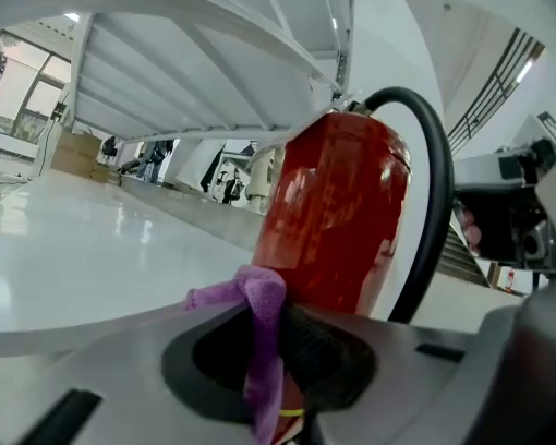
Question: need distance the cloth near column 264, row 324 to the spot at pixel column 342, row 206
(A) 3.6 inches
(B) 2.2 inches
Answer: A

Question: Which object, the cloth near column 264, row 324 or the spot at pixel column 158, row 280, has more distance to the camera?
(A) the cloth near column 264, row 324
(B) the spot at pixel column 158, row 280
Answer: B

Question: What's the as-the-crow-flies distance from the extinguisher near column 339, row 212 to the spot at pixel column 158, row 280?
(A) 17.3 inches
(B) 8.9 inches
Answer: B

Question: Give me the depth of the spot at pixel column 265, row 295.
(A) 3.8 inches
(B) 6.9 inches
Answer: A

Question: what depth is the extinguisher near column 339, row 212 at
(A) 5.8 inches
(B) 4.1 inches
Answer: B

